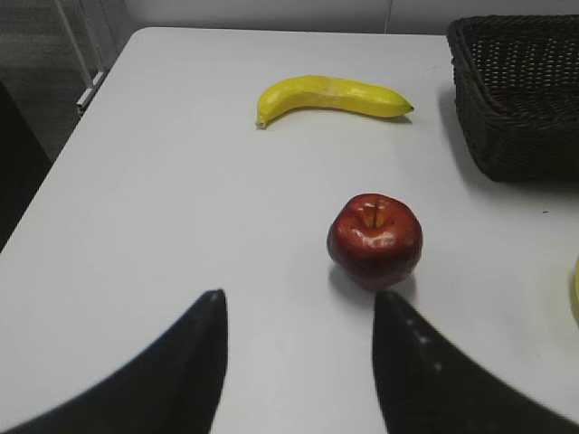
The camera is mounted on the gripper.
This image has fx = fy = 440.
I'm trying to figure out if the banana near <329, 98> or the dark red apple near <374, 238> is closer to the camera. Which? The dark red apple
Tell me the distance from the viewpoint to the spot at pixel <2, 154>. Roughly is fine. 40 inches
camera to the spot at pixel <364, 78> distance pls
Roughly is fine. 22 inches
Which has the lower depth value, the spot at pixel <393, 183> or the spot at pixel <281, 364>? The spot at pixel <281, 364>
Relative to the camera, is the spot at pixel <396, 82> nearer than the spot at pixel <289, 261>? Nope
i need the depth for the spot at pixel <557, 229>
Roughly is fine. 16 inches
